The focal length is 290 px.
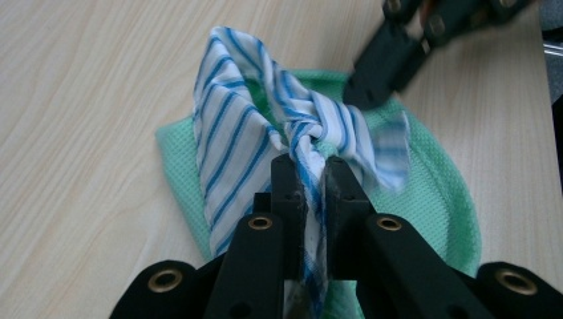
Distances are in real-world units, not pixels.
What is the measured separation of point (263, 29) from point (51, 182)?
18.5 centimetres

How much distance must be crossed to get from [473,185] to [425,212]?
0.126ft

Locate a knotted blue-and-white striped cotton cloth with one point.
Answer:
(286, 133)

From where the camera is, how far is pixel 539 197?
17.3 centimetres

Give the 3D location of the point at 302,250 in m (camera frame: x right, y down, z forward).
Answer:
(0.006, 0.026, 0.083)

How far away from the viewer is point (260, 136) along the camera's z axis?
0.11 meters

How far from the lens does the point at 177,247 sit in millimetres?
162

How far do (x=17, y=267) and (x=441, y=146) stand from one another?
0.846ft

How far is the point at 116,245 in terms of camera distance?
6.43 inches

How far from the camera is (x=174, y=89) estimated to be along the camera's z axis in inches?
8.24

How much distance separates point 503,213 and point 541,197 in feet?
0.09

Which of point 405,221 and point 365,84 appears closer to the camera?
point 405,221

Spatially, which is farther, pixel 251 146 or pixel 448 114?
pixel 448 114

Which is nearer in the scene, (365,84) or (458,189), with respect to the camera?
(365,84)

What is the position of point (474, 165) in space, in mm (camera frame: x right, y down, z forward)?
(123, 4, 182)

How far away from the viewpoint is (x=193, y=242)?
16.4cm

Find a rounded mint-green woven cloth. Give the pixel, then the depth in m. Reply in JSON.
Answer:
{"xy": [440, 200], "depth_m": 0.168}

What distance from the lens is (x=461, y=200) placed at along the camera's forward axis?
167 mm

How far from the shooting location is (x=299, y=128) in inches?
3.98
